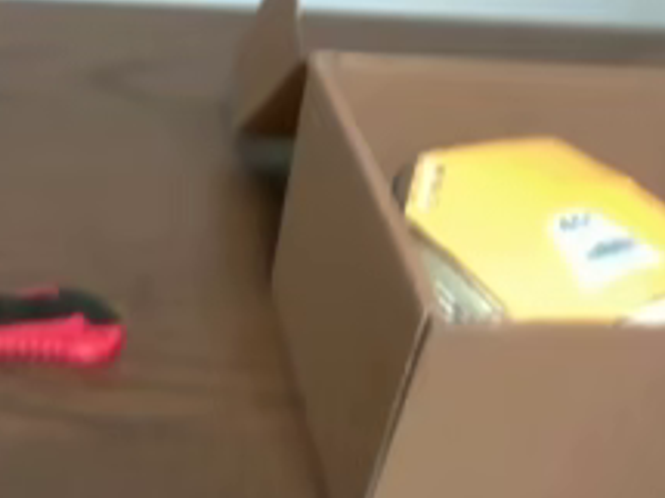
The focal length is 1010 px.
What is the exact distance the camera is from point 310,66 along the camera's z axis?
34.8 cm

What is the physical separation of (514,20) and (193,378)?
42.0cm

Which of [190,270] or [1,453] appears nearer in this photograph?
[1,453]

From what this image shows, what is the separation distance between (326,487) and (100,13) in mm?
368

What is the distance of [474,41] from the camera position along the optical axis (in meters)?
0.645

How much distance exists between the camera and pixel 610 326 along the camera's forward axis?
26.1cm

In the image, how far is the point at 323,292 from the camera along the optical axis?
32.8 cm

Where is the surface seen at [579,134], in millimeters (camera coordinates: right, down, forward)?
(91, -43, 393)

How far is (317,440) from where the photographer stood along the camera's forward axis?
32.9cm

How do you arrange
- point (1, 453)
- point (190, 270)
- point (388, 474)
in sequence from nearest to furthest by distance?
point (388, 474), point (1, 453), point (190, 270)

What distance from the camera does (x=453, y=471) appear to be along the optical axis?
28.2 cm

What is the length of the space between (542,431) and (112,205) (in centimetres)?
22.4

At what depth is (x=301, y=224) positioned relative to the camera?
0.355m

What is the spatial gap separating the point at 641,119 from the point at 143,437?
219 mm

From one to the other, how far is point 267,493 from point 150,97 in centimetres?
26.4

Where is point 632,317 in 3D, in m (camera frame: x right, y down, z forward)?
(0.075, 0.018, 0.266)

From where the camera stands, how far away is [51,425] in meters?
0.319

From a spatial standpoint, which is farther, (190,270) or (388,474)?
(190,270)

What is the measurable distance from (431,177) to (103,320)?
13.1cm

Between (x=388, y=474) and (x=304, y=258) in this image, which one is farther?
(x=304, y=258)

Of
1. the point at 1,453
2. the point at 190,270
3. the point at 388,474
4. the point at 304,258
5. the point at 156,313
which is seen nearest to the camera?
the point at 388,474

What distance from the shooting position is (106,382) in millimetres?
340

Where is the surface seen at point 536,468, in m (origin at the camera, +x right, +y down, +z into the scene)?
(0.056, 0.062, 0.289)
